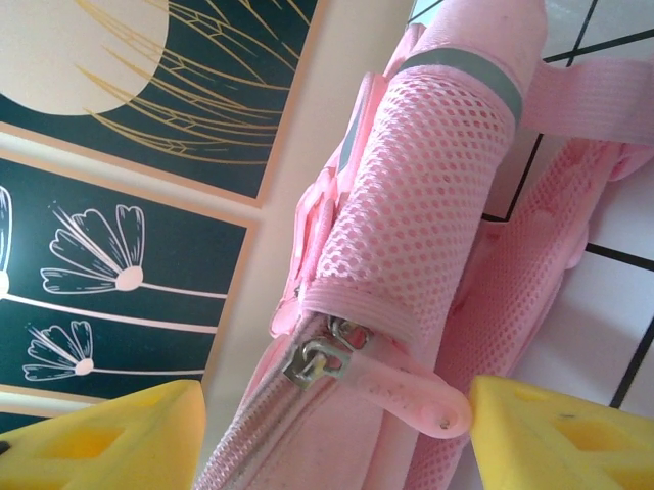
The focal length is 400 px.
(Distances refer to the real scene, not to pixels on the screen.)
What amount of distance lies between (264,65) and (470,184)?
0.473 metres

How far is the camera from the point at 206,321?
0.594 m

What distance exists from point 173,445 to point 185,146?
50.9 centimetres

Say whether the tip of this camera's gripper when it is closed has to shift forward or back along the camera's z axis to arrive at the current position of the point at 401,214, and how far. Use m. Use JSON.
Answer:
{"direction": "forward", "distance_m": 0.024}

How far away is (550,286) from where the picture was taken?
0.606 ft

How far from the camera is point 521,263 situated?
0.196 meters

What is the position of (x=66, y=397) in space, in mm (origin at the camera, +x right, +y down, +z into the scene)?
(-378, 216, 581)

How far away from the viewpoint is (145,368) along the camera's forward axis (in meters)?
0.594

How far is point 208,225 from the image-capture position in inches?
22.11

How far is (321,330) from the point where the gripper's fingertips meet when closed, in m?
0.017

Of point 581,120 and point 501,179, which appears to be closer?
point 581,120

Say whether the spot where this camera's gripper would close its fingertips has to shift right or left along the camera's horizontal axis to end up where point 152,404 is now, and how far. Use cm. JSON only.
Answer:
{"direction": "left", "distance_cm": 3.5}

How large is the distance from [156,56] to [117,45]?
0.046 m

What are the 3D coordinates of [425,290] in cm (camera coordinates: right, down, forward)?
(2.8, 1.2, 11.6)

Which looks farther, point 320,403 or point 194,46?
point 194,46

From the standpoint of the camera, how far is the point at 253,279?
591mm

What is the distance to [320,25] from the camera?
1.714ft

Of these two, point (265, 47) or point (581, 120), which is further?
point (265, 47)

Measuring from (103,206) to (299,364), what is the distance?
0.521 meters

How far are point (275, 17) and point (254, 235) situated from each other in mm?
286

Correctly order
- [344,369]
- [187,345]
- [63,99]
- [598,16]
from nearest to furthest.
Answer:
[344,369], [598,16], [63,99], [187,345]

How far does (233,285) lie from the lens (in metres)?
0.589

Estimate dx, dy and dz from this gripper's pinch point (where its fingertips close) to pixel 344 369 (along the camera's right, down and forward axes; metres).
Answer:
(0.002, -0.006, 0.004)

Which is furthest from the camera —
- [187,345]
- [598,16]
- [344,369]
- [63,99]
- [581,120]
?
[187,345]

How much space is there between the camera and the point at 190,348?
60.0 centimetres

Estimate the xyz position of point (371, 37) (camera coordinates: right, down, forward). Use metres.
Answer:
(0.059, -0.281, 0.531)

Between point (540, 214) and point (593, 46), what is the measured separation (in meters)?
0.098
